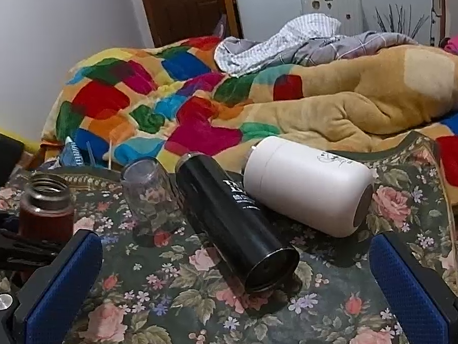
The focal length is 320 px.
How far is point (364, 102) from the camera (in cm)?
63.8
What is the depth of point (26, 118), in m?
1.467
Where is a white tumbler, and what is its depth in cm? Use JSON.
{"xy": [321, 189], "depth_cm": 30.1}
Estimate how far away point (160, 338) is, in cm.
27.4
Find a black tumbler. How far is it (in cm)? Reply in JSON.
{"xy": [218, 203], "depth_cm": 33.3}
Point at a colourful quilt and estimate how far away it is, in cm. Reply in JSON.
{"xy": [126, 105], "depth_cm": 86.6}
